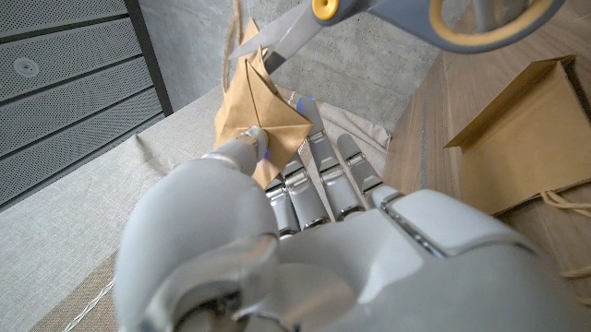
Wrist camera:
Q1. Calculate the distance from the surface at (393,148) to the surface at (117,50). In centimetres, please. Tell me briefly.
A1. Taking depth into account, the surface at (393,148) and the surface at (117,50) are 153.6 centimetres apart.

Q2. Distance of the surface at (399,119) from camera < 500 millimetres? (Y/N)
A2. N

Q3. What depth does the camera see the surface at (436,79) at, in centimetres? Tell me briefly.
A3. The camera sees the surface at (436,79) at a depth of 61.3 centimetres.

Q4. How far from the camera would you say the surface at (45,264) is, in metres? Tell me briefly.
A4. The depth of the surface at (45,264) is 0.436 metres.

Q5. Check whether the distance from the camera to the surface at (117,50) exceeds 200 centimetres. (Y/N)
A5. N

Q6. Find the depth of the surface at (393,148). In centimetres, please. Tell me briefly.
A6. From the viewpoint of this photo, the surface at (393,148) is 78.6 centimetres away.

